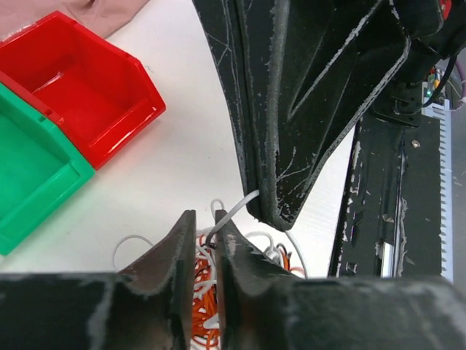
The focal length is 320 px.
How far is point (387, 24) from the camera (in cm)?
10.6
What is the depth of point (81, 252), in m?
0.333
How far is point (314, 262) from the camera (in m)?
0.348
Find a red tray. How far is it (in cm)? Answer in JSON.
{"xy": [69, 73], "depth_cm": 44.1}
